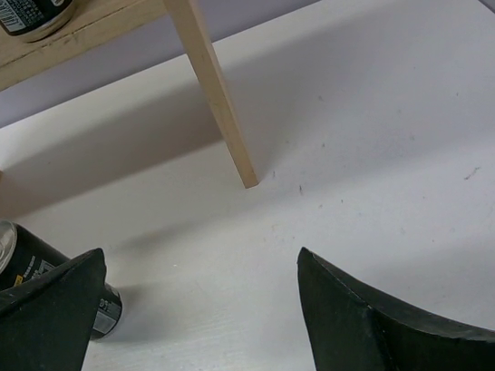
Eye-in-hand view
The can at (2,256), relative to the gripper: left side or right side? left
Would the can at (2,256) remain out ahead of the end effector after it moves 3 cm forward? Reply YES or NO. YES
